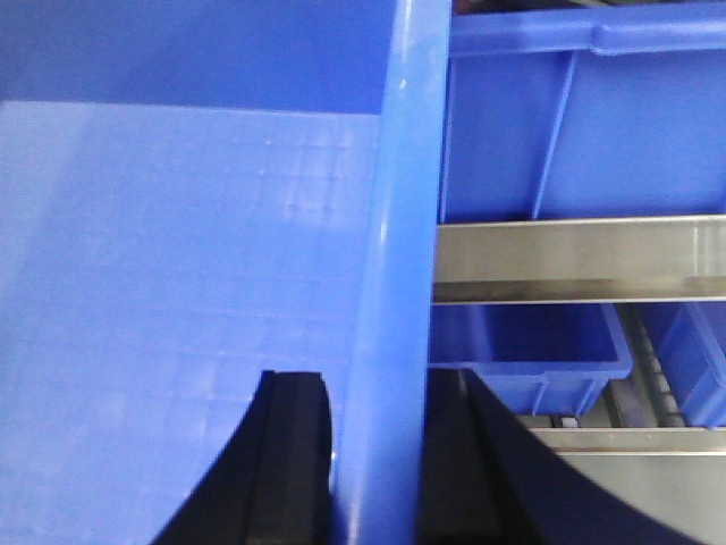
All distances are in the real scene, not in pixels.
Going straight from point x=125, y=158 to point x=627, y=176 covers 13 in.
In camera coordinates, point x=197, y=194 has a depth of 12 in.
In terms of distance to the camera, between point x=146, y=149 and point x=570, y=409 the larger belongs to point x=570, y=409.
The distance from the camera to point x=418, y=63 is 6 in.
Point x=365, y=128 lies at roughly 14 in from the camera.
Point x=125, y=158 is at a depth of 13 in.
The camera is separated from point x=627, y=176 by 15 in.
